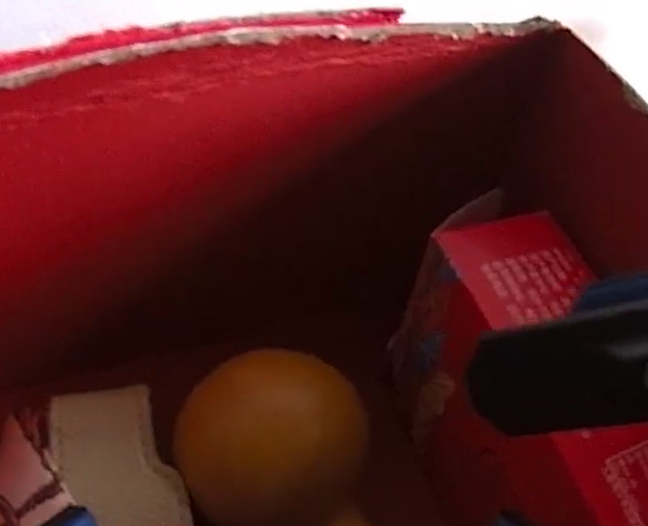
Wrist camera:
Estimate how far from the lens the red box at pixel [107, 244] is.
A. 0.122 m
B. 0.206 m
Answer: B
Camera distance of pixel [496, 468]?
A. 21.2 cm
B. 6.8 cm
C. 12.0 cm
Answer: A
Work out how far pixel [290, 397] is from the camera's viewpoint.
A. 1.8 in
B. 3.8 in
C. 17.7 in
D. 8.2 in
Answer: D
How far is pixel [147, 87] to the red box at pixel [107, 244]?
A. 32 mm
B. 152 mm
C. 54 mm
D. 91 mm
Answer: C
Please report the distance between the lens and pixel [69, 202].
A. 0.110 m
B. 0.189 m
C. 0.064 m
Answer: B
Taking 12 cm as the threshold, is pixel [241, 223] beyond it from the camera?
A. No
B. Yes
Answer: B
